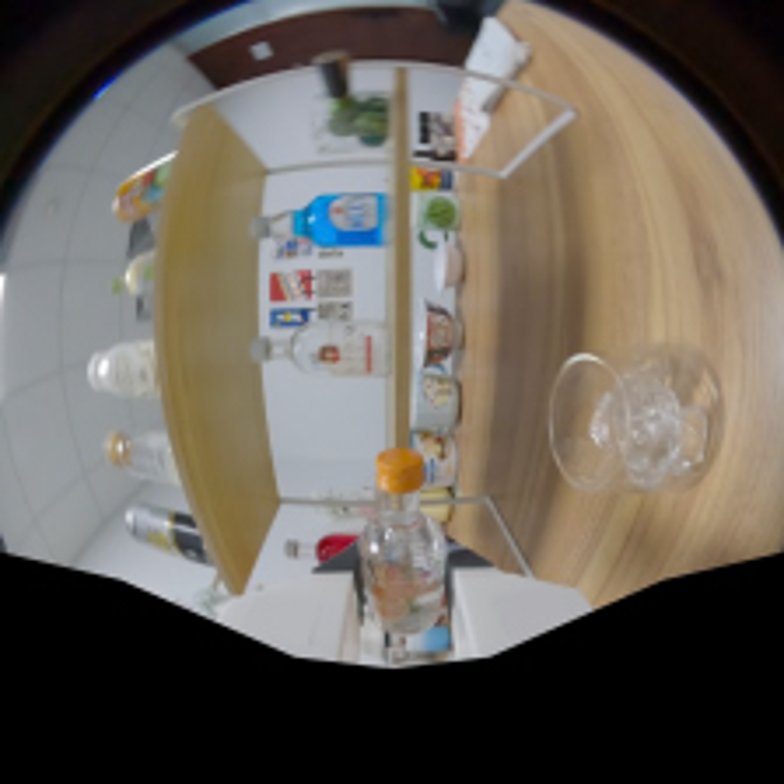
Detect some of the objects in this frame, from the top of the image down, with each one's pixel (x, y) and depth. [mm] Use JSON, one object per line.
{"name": "blue liquor bottle", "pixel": [358, 218], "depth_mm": 168}
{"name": "small food cup", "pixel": [449, 264], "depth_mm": 549}
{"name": "small food cup", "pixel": [439, 334], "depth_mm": 560}
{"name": "clear glass bottle", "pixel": [320, 348], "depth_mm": 189}
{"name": "small food cup", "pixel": [435, 393], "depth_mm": 600}
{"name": "small food cup", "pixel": [439, 449], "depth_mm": 625}
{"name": "clear glass bottle", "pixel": [148, 456], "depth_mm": 212}
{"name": "small food cup", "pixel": [439, 512], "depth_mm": 665}
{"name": "red bottle", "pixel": [327, 547], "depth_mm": 244}

